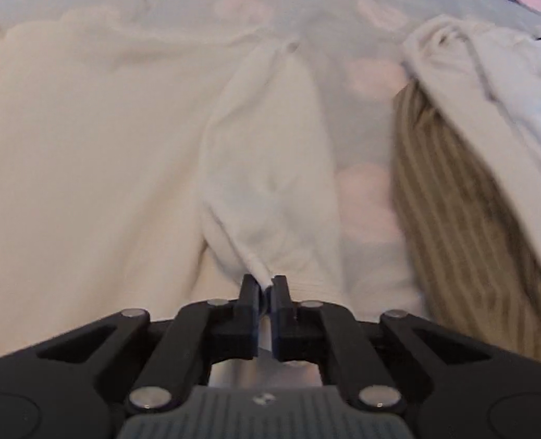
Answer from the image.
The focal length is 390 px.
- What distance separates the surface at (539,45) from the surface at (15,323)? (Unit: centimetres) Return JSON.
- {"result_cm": 56.3}
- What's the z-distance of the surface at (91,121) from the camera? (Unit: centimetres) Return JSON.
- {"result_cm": 28.7}
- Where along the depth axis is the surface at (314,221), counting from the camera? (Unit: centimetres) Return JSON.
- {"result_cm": 23.8}
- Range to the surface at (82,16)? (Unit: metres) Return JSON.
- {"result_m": 0.376}
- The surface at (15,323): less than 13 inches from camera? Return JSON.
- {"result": true}
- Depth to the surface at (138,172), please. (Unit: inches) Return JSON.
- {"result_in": 10.5}
